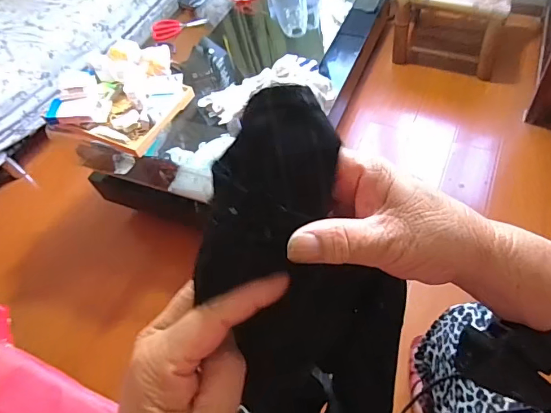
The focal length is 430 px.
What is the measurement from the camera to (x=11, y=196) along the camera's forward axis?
5.571 feet

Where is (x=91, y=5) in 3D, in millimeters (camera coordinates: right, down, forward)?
(-736, -823, 1734)

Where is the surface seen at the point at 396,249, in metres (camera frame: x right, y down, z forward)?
(0.063, 0.021, 0.220)

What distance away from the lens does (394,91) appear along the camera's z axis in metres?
1.821

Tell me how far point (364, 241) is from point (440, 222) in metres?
0.044

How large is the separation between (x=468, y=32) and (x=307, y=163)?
167.6 centimetres

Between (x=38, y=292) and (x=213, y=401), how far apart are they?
5.585 ft

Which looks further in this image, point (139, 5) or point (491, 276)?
point (139, 5)

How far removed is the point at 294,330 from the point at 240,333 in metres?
0.070

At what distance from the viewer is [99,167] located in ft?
4.339

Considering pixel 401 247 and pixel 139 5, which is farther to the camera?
pixel 139 5

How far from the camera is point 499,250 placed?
0.230 metres

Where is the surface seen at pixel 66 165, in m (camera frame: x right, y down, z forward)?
(-0.786, -0.168, 1.717)

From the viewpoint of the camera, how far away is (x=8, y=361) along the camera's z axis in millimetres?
773

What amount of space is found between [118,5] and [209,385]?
191.4cm

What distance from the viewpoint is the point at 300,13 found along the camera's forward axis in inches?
62.46

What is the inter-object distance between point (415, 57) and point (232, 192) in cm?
184.8

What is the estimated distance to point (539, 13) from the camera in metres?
1.680

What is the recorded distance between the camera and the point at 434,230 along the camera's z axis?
222 mm

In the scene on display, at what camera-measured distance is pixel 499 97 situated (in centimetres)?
155.4
